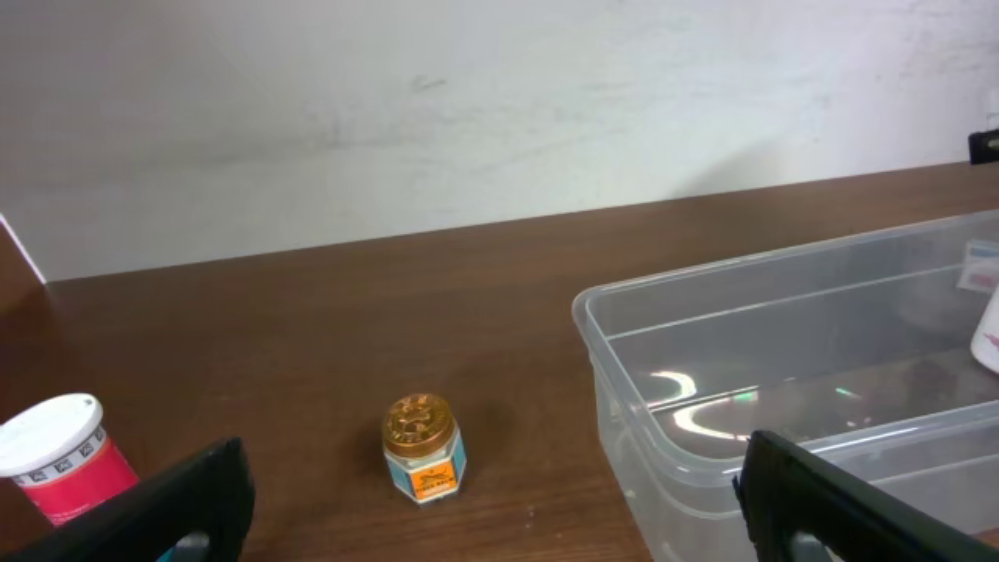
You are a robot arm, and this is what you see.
**Question:** Where does the container @ [799, 342] sit laterally compared with the fingertips (meters)? A rough figure will do. Use signs: + is right.
**Answer:** 0.19

**Question:** If the end effector travels 0.4 metres straight along where it's pointed, does it stop short of the container @ [799, 342]? Reply YES or NO.
**Answer:** NO

